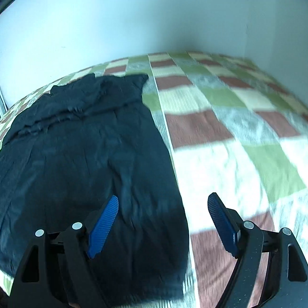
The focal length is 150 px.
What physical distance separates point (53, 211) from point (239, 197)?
0.22 m

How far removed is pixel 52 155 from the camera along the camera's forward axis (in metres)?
0.20

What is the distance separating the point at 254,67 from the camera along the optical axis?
48.3cm

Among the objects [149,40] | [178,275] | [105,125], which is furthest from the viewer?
[149,40]

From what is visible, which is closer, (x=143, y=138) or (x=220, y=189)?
(x=220, y=189)

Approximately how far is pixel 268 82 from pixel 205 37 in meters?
0.44

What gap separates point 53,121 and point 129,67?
374mm

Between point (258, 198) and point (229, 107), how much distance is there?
0.653ft

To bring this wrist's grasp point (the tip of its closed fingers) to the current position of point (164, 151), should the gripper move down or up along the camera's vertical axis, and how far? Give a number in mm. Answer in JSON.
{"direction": "up", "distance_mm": 44}

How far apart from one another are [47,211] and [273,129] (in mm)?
390

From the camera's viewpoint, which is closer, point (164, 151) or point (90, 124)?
point (164, 151)

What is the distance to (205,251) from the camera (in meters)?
0.11

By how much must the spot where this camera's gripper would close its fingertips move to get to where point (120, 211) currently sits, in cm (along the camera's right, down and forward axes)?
(-4.4, 1.7, 1.0)

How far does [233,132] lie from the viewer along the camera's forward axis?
207 millimetres

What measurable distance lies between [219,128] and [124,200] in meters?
0.18

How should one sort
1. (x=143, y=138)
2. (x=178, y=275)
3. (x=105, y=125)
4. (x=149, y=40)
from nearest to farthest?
(x=178, y=275)
(x=143, y=138)
(x=105, y=125)
(x=149, y=40)

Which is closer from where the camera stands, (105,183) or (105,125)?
(105,183)

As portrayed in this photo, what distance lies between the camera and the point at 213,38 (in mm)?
555

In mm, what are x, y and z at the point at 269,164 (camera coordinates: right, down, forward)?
(162, 13, 157)

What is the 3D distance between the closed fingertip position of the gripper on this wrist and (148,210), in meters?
0.02

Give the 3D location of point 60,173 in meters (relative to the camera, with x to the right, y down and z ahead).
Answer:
(-0.135, 0.027, 0.176)

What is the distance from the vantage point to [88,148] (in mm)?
202

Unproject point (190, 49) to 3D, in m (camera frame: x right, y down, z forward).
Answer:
(0.186, -0.570, 0.617)

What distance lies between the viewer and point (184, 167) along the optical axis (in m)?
0.18

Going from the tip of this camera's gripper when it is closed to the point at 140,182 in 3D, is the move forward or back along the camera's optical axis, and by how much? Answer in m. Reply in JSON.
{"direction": "forward", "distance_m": 0.029}

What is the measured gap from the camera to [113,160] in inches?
7.17

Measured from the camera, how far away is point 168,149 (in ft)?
0.65
